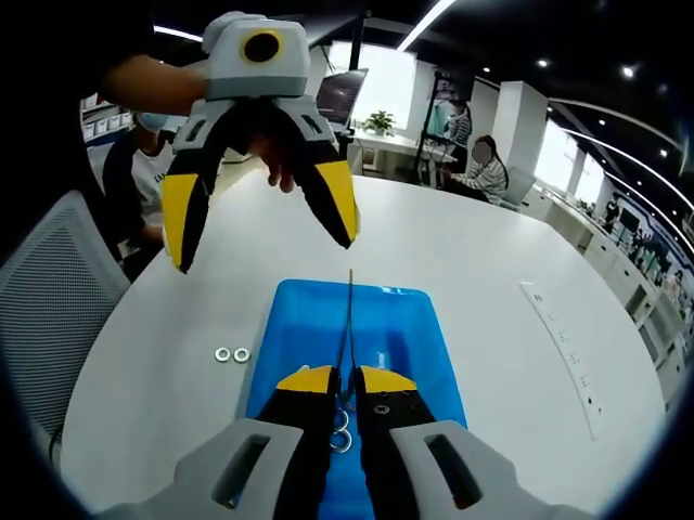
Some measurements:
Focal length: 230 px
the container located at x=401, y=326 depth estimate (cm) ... 20
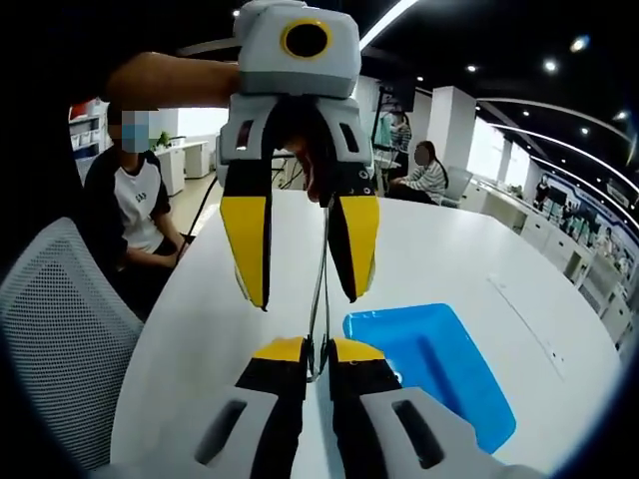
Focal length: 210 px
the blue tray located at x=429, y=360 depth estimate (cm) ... 18
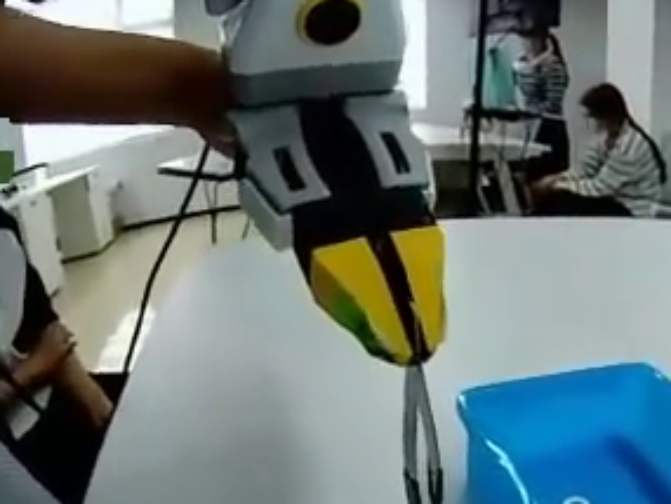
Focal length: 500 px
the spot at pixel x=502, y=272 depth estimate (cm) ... 54
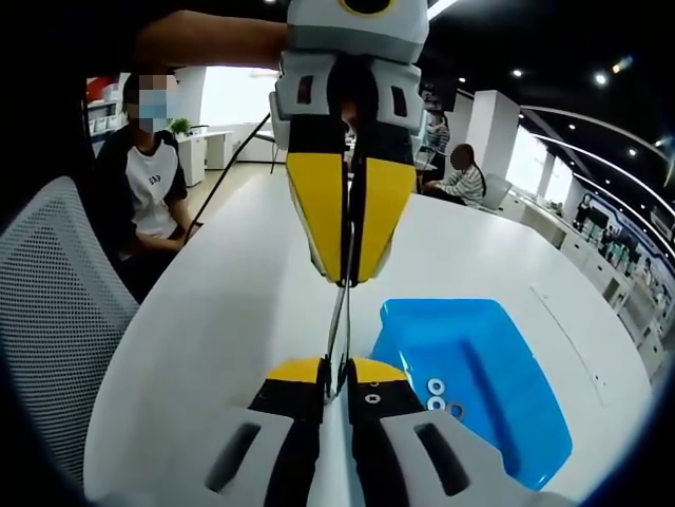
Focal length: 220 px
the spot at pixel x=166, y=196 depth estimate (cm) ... 61
